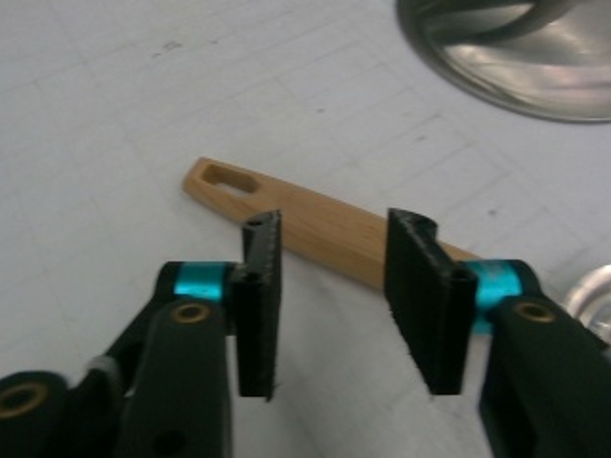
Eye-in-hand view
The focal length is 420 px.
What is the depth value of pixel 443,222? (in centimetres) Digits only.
15.7
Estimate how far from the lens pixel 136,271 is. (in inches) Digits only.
5.6
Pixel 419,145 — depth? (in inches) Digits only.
6.9
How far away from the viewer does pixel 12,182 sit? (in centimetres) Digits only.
15.8
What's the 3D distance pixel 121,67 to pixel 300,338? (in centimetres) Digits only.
15.3
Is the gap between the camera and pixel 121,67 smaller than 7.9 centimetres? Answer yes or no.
no
